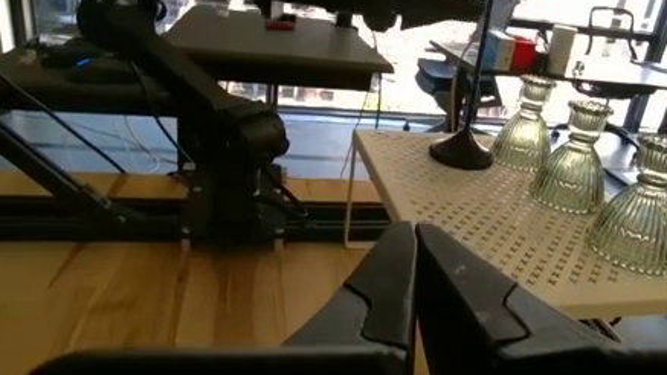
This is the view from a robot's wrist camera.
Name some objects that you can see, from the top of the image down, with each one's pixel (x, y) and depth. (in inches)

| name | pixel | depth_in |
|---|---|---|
| red box | [525, 51] | 87.9 |
| ribbed green glass | [524, 144] | 20.3 |
| ribbed green glass | [570, 180] | 17.2 |

